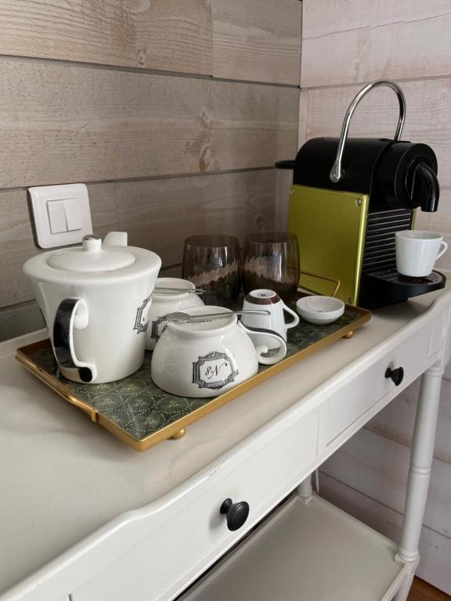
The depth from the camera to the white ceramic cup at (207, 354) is 75.9 cm.
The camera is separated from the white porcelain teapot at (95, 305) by 74.9 cm.
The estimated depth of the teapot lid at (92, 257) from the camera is 77.3 cm.
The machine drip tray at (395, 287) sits 100.5 cm from the camera.
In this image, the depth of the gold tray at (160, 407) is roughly 75.6 cm.
